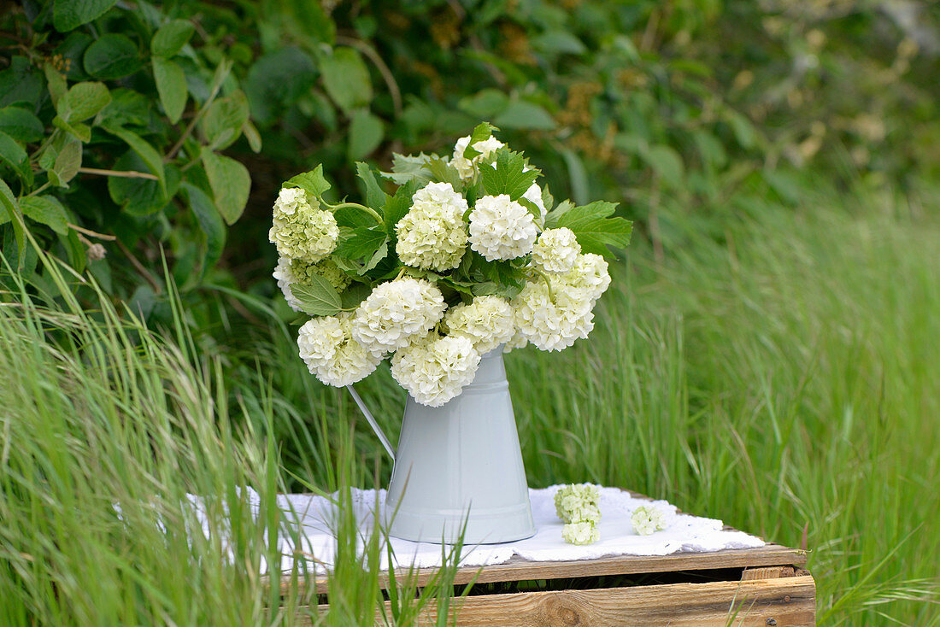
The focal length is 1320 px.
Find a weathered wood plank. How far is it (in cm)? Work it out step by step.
Location: (608, 567)
Endpoints: (281, 586), (804, 555)
Size in pixels = √((804 - 281)² + (586 - 555)²) = 524 px
Real size ≈ 46.9 cm
Distance = focal length × real size / size in pixels = 1320 × 46.9 / 524 = 118.1 cm
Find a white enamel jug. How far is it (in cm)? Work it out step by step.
Location: (461, 465)
Endpoints: (445, 542), (483, 356)
Size in pixels = √((483 - 445)² + (542 - 356)²) = 190 px
Real size ≈ 17.7 cm
Distance = focal length × real size / size in pixels = 1320 × 17.7 / 190 = 123.0 cm
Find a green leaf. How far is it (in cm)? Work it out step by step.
Location: (206, 224)
Endpoints: (195, 185), (217, 260)
Size in pixels = √((217 - 195)² + (260 - 185)²) = 78 px
Real size ≈ 9.1 cm
Distance = focal length × real size / size in pixels = 1320 × 9.1 / 78 = 154.0 cm
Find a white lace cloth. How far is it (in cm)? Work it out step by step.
Location: (530, 547)
Endpoints: (196, 509), (760, 542)
Size in pixels = √((760 - 196)² + (542 - 509)²) = 565 px
Real size ≈ 52.6 cm
Distance = focal length × real size / size in pixels = 1320 × 52.6 / 565 = 122.9 cm
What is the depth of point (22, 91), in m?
1.456
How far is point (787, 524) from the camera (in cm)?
162.8
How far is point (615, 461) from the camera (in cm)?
159.9
